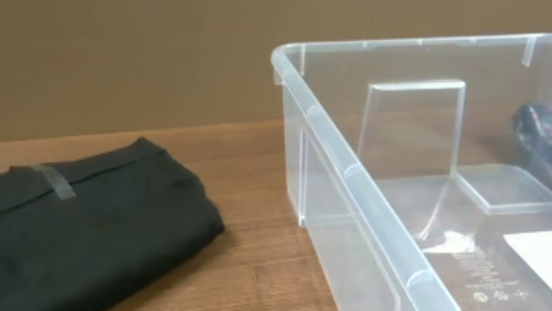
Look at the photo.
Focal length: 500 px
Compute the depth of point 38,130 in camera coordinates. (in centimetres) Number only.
57.9
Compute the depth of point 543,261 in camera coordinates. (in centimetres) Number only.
40.4
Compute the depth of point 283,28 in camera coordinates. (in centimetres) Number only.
59.4
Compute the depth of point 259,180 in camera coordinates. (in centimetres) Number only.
50.7
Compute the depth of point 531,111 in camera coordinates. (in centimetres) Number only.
48.7
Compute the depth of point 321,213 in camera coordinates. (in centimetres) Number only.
35.2
